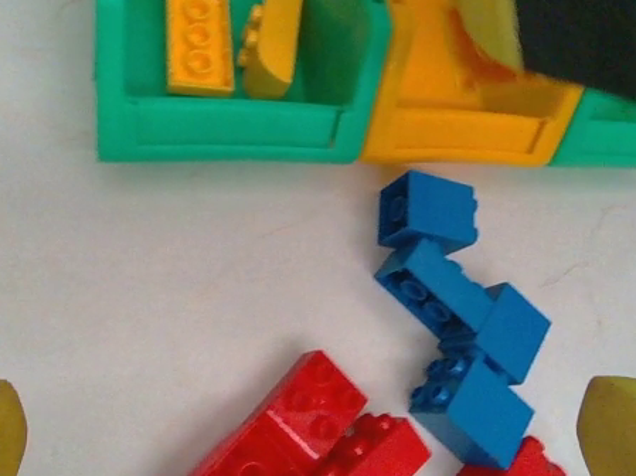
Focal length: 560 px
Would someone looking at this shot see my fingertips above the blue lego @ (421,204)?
No
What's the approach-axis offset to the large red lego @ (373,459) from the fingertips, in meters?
0.086 meters
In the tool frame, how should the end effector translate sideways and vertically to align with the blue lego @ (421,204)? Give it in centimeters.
Right by 6.1 centimeters; down by 4.8 centimeters
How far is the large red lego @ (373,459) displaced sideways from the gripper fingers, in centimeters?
Right by 3.1 centimeters
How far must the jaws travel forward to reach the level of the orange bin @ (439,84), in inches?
10.6 inches
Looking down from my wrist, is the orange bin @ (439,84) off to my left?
No
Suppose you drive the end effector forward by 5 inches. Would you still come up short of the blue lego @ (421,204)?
Yes
